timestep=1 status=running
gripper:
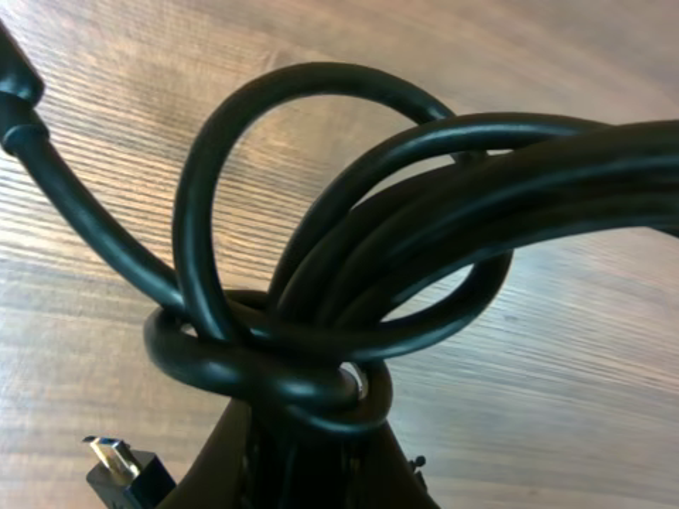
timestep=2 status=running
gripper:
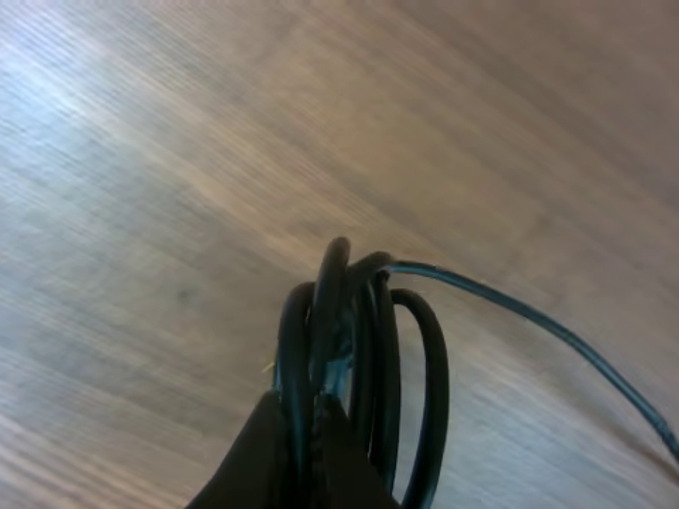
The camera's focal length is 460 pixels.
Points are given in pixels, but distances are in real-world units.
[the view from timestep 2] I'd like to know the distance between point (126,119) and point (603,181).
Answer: 25.7 cm
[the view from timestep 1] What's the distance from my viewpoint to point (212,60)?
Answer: 16.2 cm
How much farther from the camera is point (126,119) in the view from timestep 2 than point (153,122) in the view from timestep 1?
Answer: 3.4 cm
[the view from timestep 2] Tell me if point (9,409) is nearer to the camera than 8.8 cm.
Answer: no
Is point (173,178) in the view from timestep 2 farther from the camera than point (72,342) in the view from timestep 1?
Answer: yes
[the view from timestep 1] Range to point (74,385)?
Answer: 17.7 cm
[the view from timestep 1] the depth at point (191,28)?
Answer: 15.7 cm
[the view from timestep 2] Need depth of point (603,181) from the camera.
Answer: 27.4 cm
